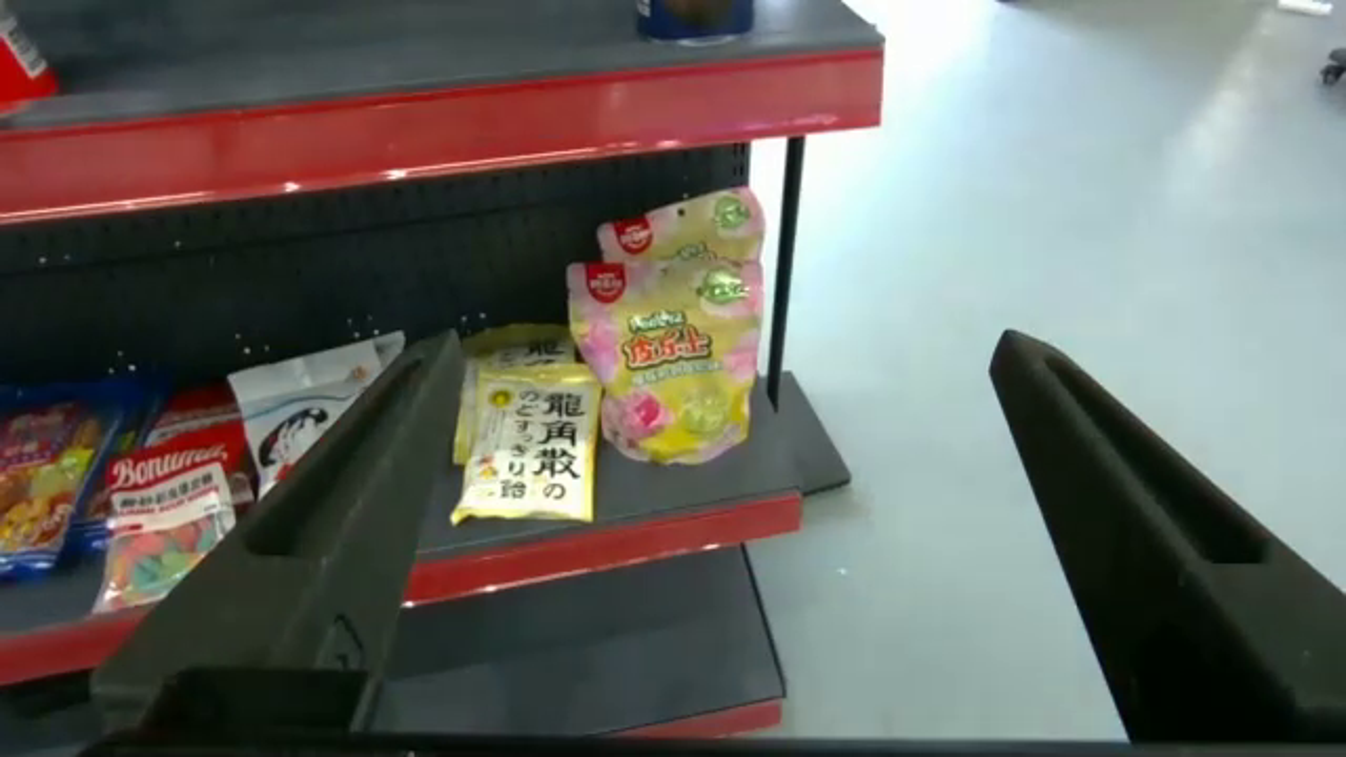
The snack packets measures 12 centimeters across.
The z-distance from the camera to the snack packets is 70 centimeters.
